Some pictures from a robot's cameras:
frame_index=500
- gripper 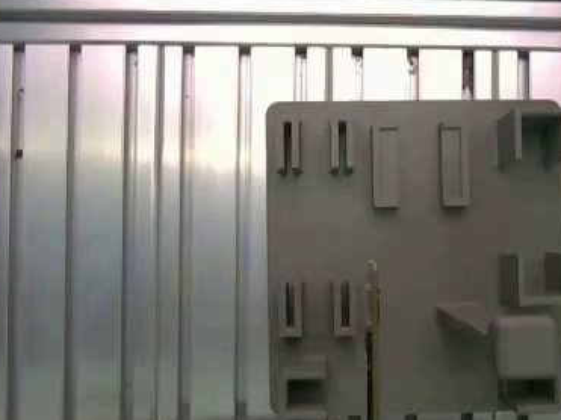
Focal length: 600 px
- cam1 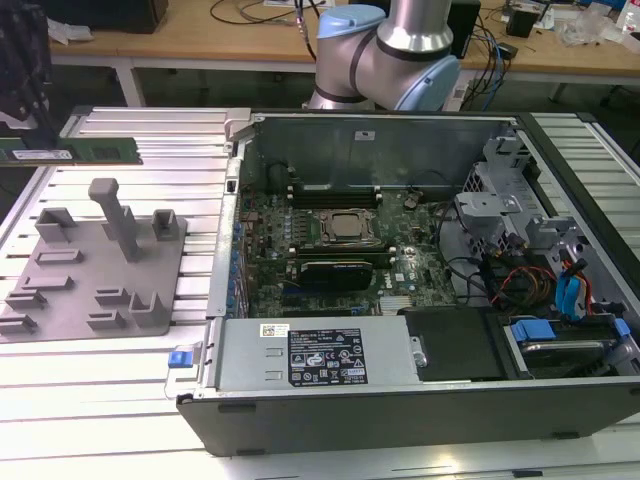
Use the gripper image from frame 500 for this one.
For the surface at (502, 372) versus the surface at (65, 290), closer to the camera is the surface at (502, 372).
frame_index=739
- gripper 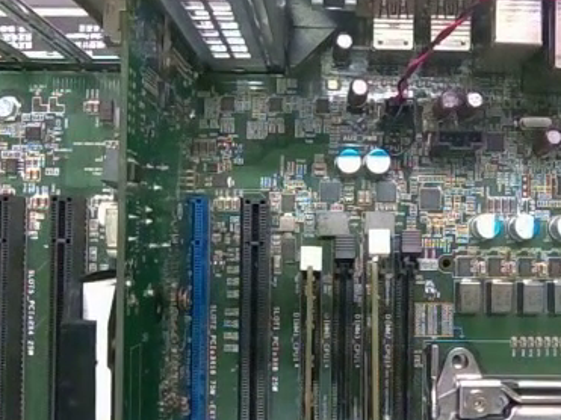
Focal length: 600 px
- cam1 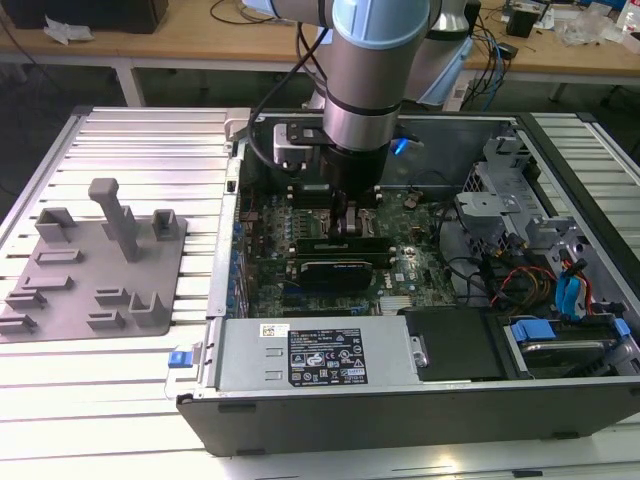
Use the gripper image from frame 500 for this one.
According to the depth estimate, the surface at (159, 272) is 428 millimeters from the camera.
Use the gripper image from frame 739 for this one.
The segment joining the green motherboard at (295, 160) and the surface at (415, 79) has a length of 48 millimeters.
